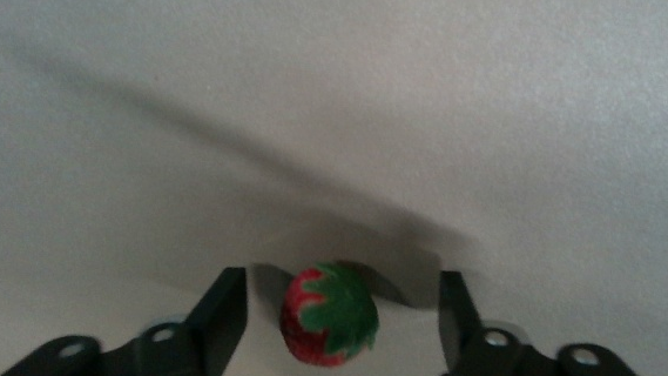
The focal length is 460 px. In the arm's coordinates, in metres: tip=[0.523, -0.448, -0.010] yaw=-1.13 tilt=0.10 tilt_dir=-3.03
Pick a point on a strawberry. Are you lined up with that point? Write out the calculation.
Strawberry: at (330, 316)
Spot straight below the gripper: (342, 306)
Error right in the picture ≈ -0.001 m
Error up in the picture ≈ 0.013 m, ignoring height (the point only appears below the landing spot because of the viewpoint)
Picture right, in the arm's axes = (cos(yaw), sin(yaw)) = (cos(-1.13), sin(-1.13)) = (0.427, -0.904)
Picture up, in the arm's axes = (-sin(yaw), cos(yaw)) = (0.904, 0.427)
Move = error right × picture right + error up × picture up = -0.001 × (0.427, -0.904) + 0.013 × (0.904, 0.427) = (0.011, 0.006) m
Target = tip + move = (0.523, -0.448) + (0.011, 0.006) = (0.534, -0.442) m
Distance to move = √(0.011² + 0.006²) = 0.013 m
Lined up (within 0.02 m)? 0.013 < 0.02, so yes
